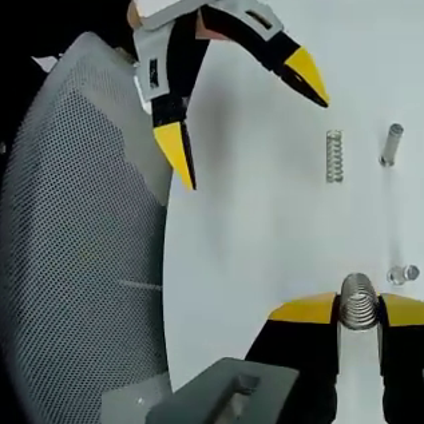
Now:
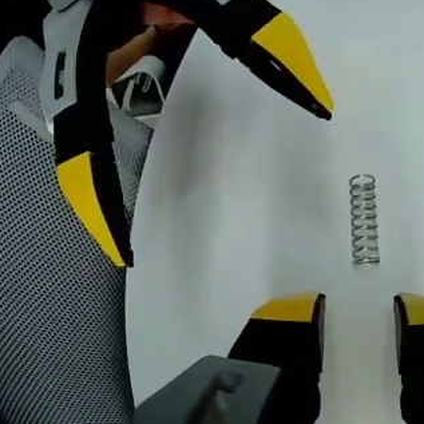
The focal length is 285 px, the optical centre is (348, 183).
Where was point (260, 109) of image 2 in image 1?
[271, 99]
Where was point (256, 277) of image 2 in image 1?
[272, 201]
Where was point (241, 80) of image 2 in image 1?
[258, 77]
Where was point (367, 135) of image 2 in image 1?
[342, 118]
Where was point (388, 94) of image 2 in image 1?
[357, 91]
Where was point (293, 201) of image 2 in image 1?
[296, 156]
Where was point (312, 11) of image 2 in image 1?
[306, 27]
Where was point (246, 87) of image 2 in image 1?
[261, 84]
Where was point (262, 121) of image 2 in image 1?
[274, 107]
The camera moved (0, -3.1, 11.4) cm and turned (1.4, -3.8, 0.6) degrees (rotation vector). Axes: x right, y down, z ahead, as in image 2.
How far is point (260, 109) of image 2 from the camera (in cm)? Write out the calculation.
Match in image 1: (271, 99)
Lens distortion: too large to triangulate
Estimated depth ≈ 21.4 cm
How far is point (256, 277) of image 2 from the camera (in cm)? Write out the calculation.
Match in image 1: (272, 201)
Lens distortion: too large to triangulate
Estimated depth ≈ 15.7 cm
